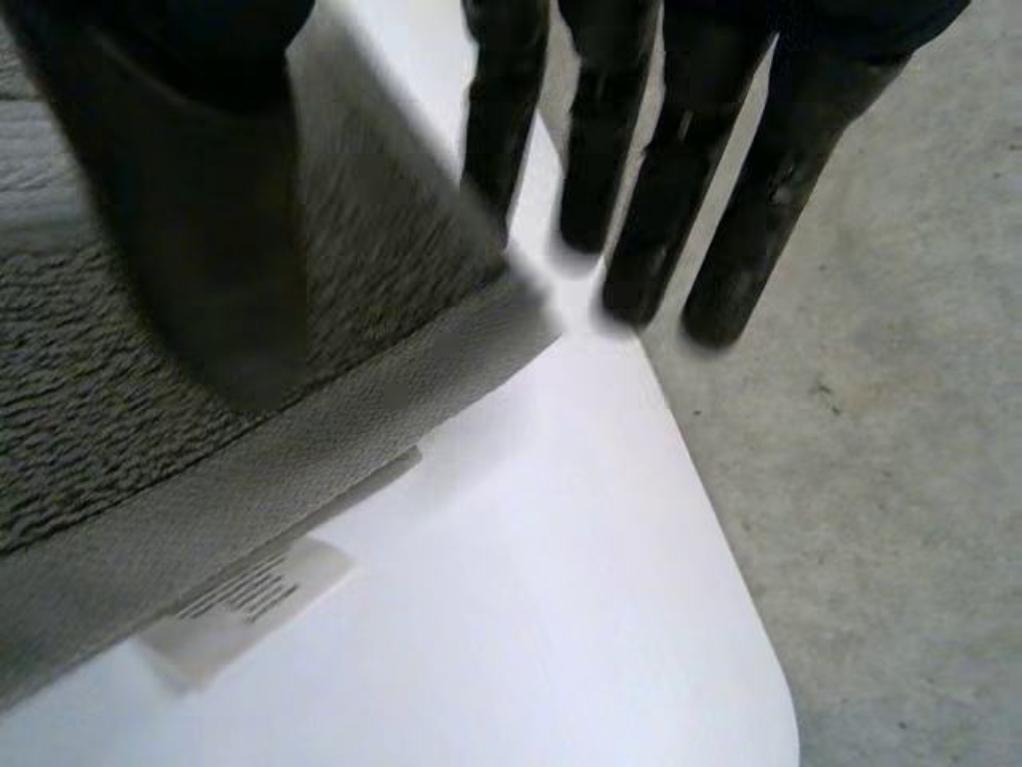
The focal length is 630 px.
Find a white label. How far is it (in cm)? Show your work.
Position in the image: (238, 598)
Edge pixels: (155, 670), (346, 555)
Span in the image = √((346 - 155)² + (670 - 555)²) = 223 px
True span ≈ 5.6 cm
Depth = focal length × true span / span in the image = 630 × 5.6 / 223 = 15.8 cm
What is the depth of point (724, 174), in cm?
44.3
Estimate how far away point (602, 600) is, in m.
0.29
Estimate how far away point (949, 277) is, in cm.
39.5
